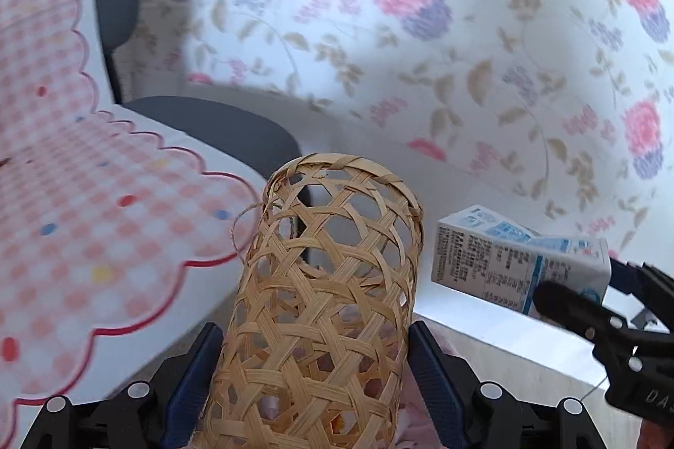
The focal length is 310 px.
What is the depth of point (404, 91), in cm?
46.0
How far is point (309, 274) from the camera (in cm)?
10.2
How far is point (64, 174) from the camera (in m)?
0.23
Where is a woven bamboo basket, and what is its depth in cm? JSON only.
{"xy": [300, 415], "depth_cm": 7.5}
